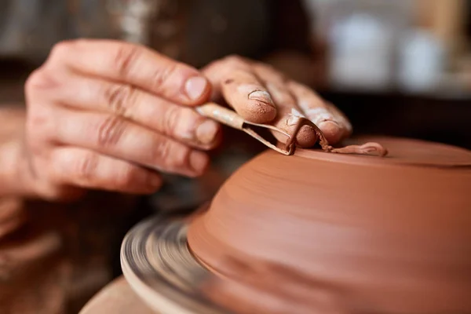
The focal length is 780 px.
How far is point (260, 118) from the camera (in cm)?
37.6
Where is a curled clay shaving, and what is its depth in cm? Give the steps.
Pixel: (345, 149)
Opposite edges: (296, 128), (385, 155)
Size in the image = √((385 − 296)² + (155 − 128)²) = 93 px
Real size ≈ 4.3 cm
Depth = focal length × real size / size in the image = 780 × 4.3 / 93 = 36.1 cm
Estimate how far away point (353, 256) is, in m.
0.324
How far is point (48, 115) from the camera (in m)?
0.438
